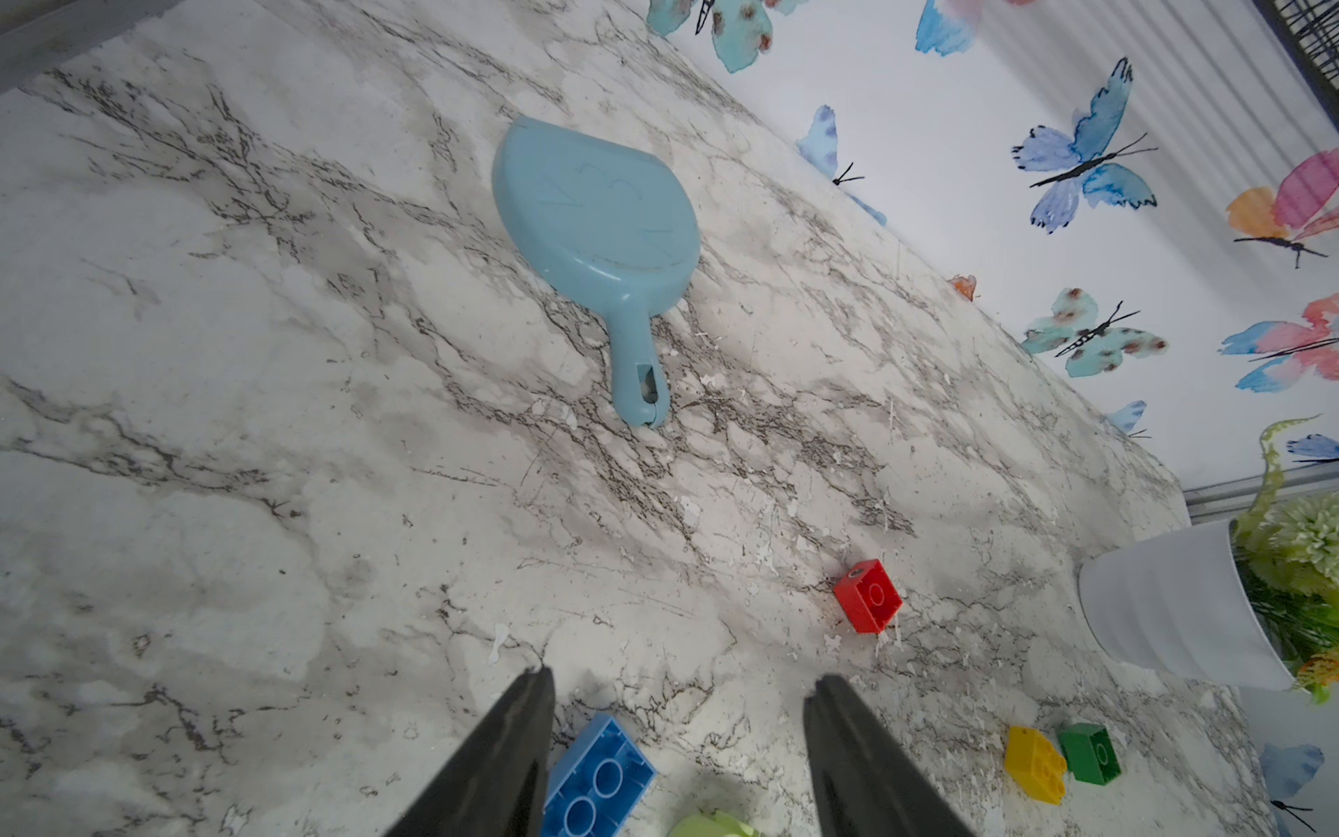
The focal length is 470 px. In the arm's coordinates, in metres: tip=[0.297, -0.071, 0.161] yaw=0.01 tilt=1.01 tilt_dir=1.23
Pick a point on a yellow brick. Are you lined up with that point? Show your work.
Yellow brick: pixel (1034, 762)
Spot straight below the gripper: (518, 679)
Error right in the picture ≈ 0.352 m
Error up in the picture ≈ -0.051 m
Picture right, in the arm's axes = (cos(yaw), sin(yaw)) = (cos(0.01), sin(0.01)) = (1.000, 0.010)
Picture up, in the arm's axes = (-sin(yaw), cos(yaw)) = (-0.010, 1.000)
Move = error right · picture right + error up · picture up = 0.352 · (1.000, 0.010) + (-0.051) · (-0.010, 1.000) = (0.353, -0.047) m
Target = tip + move = (0.297, -0.071) + (0.353, -0.047) = (0.650, -0.118) m
Length of the move = √(0.353² + (-0.047)²) = 0.356 m
Lined up (within 0.02 m)? 0.356 ≥ 0.02, so no
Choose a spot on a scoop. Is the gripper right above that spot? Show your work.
Scoop: pixel (593, 201)
Spot straight below the gripper: (518, 679)
Error right in the picture ≈ 0.004 m
Error up in the picture ≈ 0.255 m
Picture right, in the arm's axes = (cos(yaw), sin(yaw)) = (cos(0.01), sin(0.01)) = (1.000, 0.010)
Picture up, in the arm's axes = (-sin(yaw), cos(yaw)) = (-0.010, 1.000)
Move = error right · picture right + error up · picture up = 0.004 · (1.000, 0.010) + 0.255 · (-0.010, 1.000) = (0.001, 0.255) m
Target = tip + move = (0.297, -0.071) + (0.001, 0.255) = (0.298, 0.184) m
Length of the move = √(0.001² + 0.255²) = 0.255 m
Lined up (within 0.02 m)? 0.255 ≥ 0.02, so no
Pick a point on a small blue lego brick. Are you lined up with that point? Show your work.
Small blue lego brick: pixel (602, 774)
Spot straight below the gripper: (518, 679)
Error right in the picture ≈ 0.038 m
Error up in the picture ≈ -0.034 m
Picture right, in the arm's axes = (cos(yaw), sin(yaw)) = (cos(0.01), sin(0.01)) = (1.000, 0.010)
Picture up, in the arm's axes = (-sin(yaw), cos(yaw)) = (-0.010, 1.000)
Move = error right · picture right + error up · picture up = 0.038 · (1.000, 0.010) + (-0.034) · (-0.010, 1.000) = (0.038, -0.034) m
Target = tip + move = (0.297, -0.071) + (0.038, -0.034) = (0.335, -0.105) m
Length of the move = √(0.038² + (-0.034)²) = 0.051 m
Lined up (within 0.02 m)? 0.051 ≥ 0.02, so no
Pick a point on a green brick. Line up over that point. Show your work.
Green brick: pixel (1085, 742)
Spot straight below the gripper: (518, 679)
Error right in the picture ≈ 0.421 m
Error up in the picture ≈ -0.042 m
Picture right, in the arm's axes = (cos(yaw), sin(yaw)) = (cos(0.01), sin(0.01)) = (1.000, 0.010)
Picture up, in the arm's axes = (-sin(yaw), cos(yaw)) = (-0.010, 1.000)
Move = error right · picture right + error up · picture up = 0.421 · (1.000, 0.010) + (-0.042) · (-0.010, 1.000) = (0.421, -0.038) m
Target = tip + move = (0.297, -0.071) + (0.421, -0.038) = (0.718, -0.109) m
Length of the move = √(0.421² + (-0.038)²) = 0.423 m
Lined up before the move (within 0.02 m)? 0.423 ≥ 0.02, so no
